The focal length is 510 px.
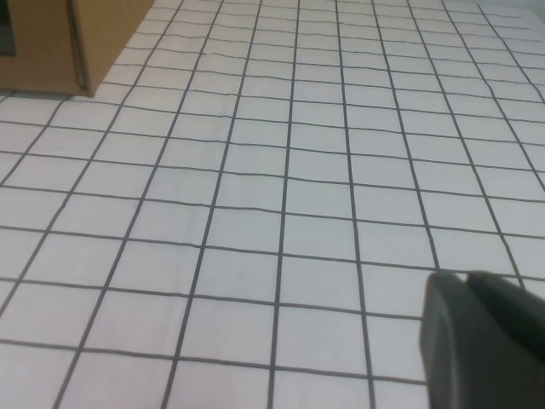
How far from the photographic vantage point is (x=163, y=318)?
271mm

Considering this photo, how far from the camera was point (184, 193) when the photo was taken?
35.2cm

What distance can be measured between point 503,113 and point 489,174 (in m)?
0.10

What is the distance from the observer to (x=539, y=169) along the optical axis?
40.0 cm

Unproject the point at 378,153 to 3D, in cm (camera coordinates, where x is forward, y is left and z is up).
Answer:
(40.3, -8.8, 4.5)

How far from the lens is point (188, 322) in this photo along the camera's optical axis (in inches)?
10.61

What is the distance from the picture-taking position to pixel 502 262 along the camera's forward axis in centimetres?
31.8

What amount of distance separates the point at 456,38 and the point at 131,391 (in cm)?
53.0

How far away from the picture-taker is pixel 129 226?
12.75 inches

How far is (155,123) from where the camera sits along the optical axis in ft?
1.37

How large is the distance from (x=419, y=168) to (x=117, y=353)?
0.836 feet

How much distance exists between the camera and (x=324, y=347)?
0.26 metres

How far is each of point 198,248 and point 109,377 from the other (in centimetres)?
9.4

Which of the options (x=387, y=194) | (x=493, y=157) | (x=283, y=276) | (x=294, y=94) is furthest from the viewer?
(x=294, y=94)

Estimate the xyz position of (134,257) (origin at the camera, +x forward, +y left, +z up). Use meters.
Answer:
(0.303, 0.077, -0.028)

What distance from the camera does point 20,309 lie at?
0.27 m

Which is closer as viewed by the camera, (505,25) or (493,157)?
(493,157)

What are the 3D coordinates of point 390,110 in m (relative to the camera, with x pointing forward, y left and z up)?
(0.457, -0.110, 0.089)

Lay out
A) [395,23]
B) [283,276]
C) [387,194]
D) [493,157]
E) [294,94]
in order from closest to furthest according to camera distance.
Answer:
[283,276], [387,194], [493,157], [294,94], [395,23]

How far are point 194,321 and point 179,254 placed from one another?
0.05 m

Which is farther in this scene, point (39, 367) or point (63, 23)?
point (63, 23)

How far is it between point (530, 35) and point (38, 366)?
627 millimetres

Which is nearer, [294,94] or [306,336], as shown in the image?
[306,336]
